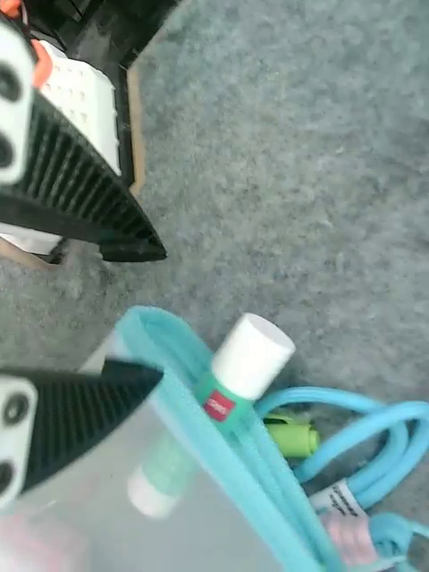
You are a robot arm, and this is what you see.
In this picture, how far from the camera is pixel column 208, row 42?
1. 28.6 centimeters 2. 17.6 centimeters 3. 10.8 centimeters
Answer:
2. 17.6 centimeters
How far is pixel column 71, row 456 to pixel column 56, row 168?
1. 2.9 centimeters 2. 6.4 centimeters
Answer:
2. 6.4 centimeters
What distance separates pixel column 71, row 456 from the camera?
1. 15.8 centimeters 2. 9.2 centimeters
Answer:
2. 9.2 centimeters
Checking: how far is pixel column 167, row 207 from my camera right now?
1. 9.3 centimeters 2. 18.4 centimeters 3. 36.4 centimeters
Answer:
2. 18.4 centimeters
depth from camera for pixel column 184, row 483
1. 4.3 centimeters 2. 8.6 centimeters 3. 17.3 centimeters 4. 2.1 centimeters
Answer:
3. 17.3 centimeters
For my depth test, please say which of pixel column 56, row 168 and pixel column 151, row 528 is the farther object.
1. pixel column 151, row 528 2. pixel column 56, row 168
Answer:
1. pixel column 151, row 528
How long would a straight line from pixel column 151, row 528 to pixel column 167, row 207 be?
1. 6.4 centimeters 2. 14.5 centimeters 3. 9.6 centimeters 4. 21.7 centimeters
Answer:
2. 14.5 centimeters
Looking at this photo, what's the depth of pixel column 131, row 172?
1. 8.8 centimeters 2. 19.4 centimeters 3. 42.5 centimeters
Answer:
2. 19.4 centimeters
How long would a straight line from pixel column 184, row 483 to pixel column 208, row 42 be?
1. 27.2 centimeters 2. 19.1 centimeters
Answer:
2. 19.1 centimeters
